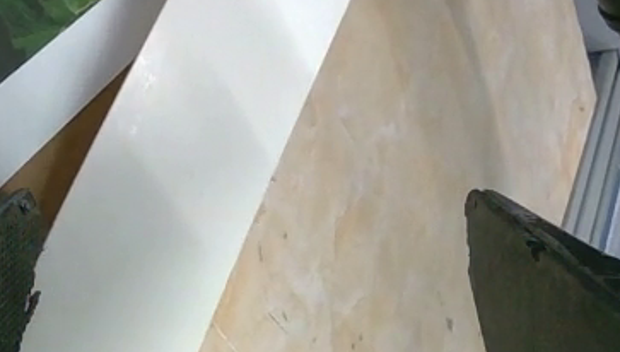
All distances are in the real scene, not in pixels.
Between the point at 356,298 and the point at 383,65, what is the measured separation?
0.287 feet

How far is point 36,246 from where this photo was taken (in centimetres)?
14.7

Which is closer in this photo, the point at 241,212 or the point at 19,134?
the point at 19,134

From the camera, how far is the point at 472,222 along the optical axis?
0.148 m

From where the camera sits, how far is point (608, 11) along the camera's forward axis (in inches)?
11.19

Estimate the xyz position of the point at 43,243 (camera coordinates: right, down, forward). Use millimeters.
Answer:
(-56, 14, 152)

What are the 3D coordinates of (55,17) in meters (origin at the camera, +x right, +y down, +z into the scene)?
(-0.056, -0.035, 0.156)

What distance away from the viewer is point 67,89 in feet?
0.521

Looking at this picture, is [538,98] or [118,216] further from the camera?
[538,98]

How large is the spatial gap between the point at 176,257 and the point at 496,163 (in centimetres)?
23.8

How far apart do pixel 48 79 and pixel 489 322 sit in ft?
0.333

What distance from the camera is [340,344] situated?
0.256 m

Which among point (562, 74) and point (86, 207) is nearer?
point (86, 207)

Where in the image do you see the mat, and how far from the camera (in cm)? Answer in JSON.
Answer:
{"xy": [269, 12], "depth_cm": 19.4}

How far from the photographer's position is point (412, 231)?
30.2 cm

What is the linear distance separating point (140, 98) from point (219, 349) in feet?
0.252

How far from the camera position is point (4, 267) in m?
0.125

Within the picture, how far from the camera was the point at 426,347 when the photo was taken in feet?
1.017
